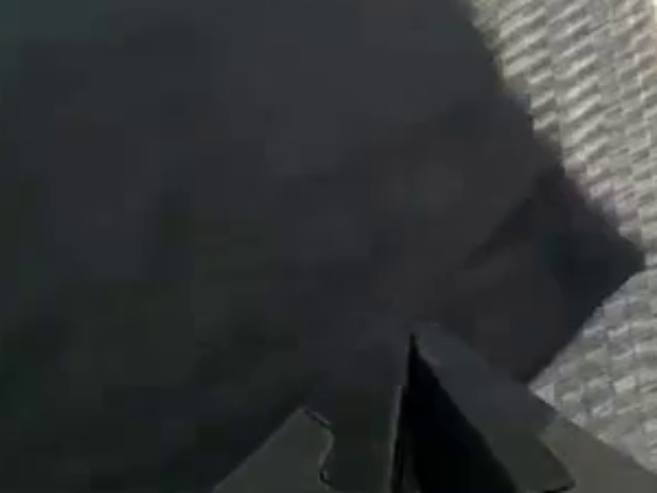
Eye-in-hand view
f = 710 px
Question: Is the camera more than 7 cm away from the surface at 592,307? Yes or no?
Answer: Yes

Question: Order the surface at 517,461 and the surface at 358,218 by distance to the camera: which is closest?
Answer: The surface at 517,461

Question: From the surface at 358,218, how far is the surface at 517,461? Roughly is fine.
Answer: 7 cm

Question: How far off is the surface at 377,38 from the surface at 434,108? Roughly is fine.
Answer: 2 cm

